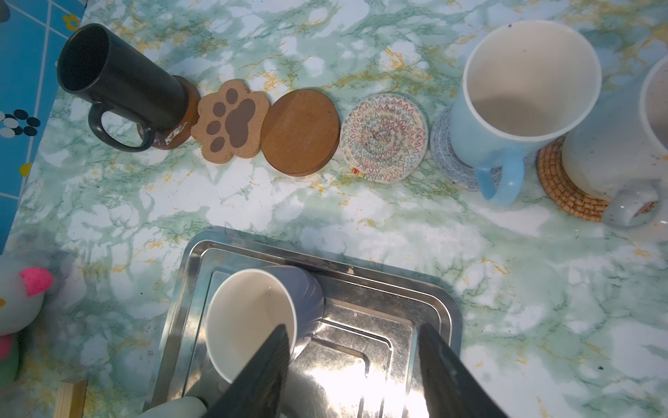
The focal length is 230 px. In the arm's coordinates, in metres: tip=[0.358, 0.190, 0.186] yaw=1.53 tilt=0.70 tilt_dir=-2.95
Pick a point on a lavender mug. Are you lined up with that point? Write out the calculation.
Lavender mug: pixel (307, 296)
Where the gripper would land, going straight down: (375, 288)
Gap right in the image ~ -0.062 m
Gap up in the image ~ -0.005 m
Image right, in the arm's axes = (cos(yaw), sin(yaw)) = (cos(1.53), sin(1.53)) = (0.041, 0.999)
Image up, in the arm's axes = (-sin(yaw), cos(yaw)) = (-0.999, 0.041)
Move = gap right * image right + gap up * image up = -0.062 * (0.041, 0.999) + (-0.005) * (-0.999, 0.041) = (0.002, -0.062) m
Goal = tip + move = (0.358, 0.190) + (0.002, -0.062) = (0.360, 0.128) m
Length of the move = sqrt(0.002**2 + (-0.062)**2) = 0.062 m
Lined up (within 0.02 m)? 0.062 >= 0.02, so no
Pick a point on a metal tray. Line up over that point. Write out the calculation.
Metal tray: pixel (379, 300)
Where the gripper would land, going straight down: (375, 288)
Gap right in the image ~ 0.004 m
Gap up in the image ~ -0.013 m
Image right, in the arm's axes = (cos(yaw), sin(yaw)) = (cos(1.53), sin(1.53)) = (0.041, 0.999)
Image up, in the arm's axes = (-sin(yaw), cos(yaw)) = (-0.999, 0.041)
Move = gap right * image right + gap up * image up = 0.004 * (0.041, 0.999) + (-0.013) * (-0.999, 0.041) = (0.013, 0.003) m
Goal = tip + move = (0.358, 0.190) + (0.013, 0.003) = (0.371, 0.193) m
Length of the move = sqrt(0.013**2 + 0.003**2) = 0.013 m
Lined up before the move (within 0.02 m)? 0.013 < 0.02, so yes
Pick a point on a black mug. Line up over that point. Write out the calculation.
Black mug: pixel (119, 76)
Where the gripper would land, going straight down: (375, 288)
Gap right in the image ~ -0.284 m
Gap up in the image ~ 0.217 m
Image right, in the arm's axes = (cos(yaw), sin(yaw)) = (cos(1.53), sin(1.53)) = (0.041, 0.999)
Image up, in the arm's axes = (-sin(yaw), cos(yaw)) = (-0.999, 0.041)
Move = gap right * image right + gap up * image up = -0.284 * (0.041, 0.999) + 0.217 * (-0.999, 0.041) = (-0.228, -0.275) m
Goal = tip + move = (0.358, 0.190) + (-0.228, -0.275) = (0.130, -0.085) m
Length of the move = sqrt((-0.228)**2 + (-0.275)**2) = 0.357 m
Lined up before the move (within 0.02 m)? 0.357 >= 0.02, so no
